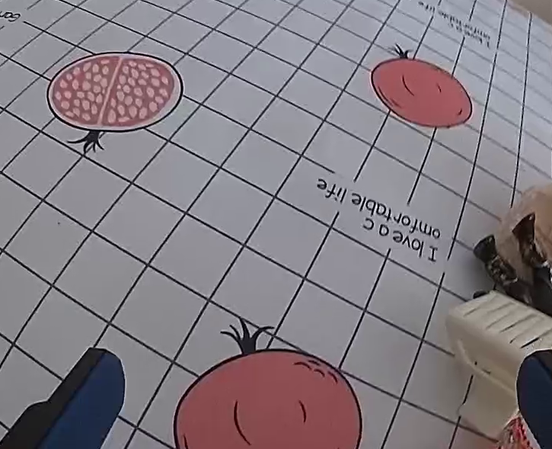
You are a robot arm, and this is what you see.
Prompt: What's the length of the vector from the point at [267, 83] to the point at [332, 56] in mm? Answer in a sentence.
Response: Between the point at [267, 83] and the point at [332, 56], the distance is 52 mm.

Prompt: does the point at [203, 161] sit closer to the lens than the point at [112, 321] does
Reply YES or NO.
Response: NO

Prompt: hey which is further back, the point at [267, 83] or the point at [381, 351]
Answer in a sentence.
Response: Checking the point at [267, 83] against the point at [381, 351], the farther from the camera turns out to be the point at [267, 83].

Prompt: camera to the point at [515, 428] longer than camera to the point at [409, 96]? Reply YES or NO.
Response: NO

